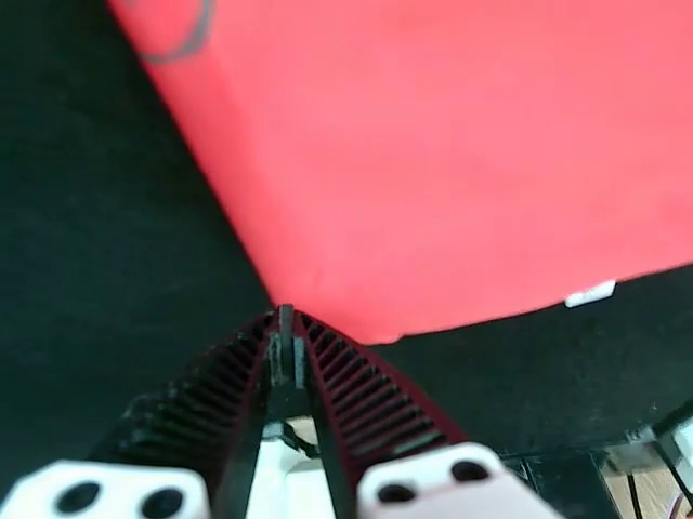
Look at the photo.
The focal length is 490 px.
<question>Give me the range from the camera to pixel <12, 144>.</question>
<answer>145 millimeters</answer>
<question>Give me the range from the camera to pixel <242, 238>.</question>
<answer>157 millimeters</answer>
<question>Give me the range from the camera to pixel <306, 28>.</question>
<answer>123 millimeters</answer>
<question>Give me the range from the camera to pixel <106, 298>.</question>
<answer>171 millimeters</answer>
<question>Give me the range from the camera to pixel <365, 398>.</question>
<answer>97 millimeters</answer>
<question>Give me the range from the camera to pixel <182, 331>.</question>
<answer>179 millimeters</answer>
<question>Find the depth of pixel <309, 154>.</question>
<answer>139 millimeters</answer>
